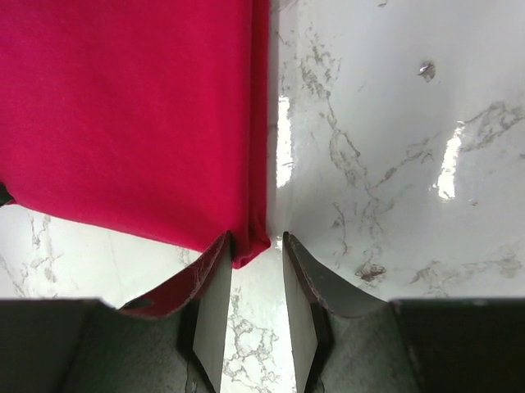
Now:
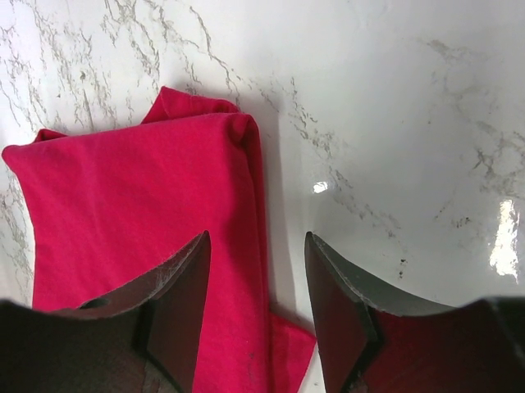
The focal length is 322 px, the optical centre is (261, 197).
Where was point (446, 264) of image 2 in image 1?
out of view
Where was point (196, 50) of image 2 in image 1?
out of view
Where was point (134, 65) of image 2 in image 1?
out of view
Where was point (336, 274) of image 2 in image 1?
on the gripper
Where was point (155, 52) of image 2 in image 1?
out of view
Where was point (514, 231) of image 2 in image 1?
out of view
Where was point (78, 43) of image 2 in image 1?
out of view
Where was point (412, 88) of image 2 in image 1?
out of view
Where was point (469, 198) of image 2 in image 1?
out of view
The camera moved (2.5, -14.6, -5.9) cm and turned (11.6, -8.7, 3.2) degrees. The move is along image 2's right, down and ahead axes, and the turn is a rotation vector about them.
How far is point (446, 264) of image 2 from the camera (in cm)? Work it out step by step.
Match in image 1: out of view, so can't triangulate
Depth by eye ≈ 12.7 cm
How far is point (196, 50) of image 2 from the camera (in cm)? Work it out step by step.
Match in image 1: out of view, so can't triangulate
Depth by eye ≈ 17.1 cm
